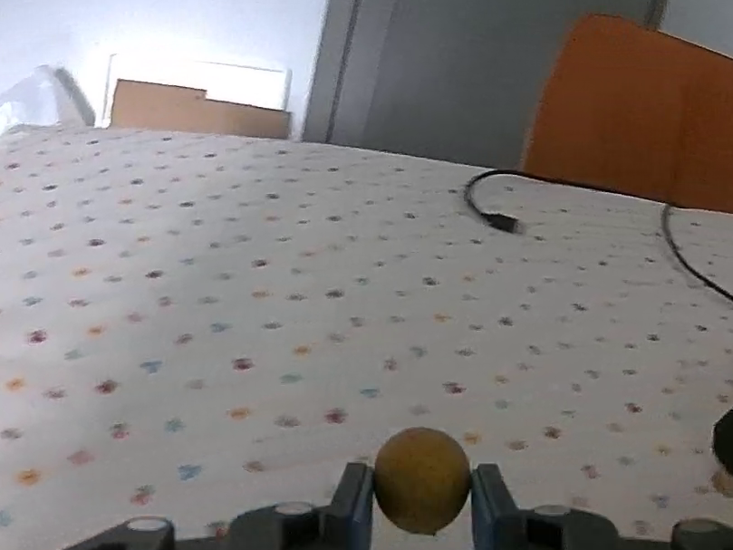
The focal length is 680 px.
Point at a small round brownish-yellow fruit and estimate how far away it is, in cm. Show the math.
Pixel: (422, 479)
Opposite edges: (422, 428), (422, 535)
Size in the image = 535 - 428 = 107 px
True size: about 2.4 cm
Depth = focal length * true size / size in the image = 680 * 2.4 / 107 = 15.3 cm
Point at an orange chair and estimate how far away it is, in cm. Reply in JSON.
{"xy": [688, 132], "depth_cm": 80.3}
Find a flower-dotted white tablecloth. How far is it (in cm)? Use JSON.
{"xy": [162, 295], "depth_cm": 29.5}
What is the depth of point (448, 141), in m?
1.755
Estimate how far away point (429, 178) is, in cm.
50.8
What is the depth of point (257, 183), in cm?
42.6
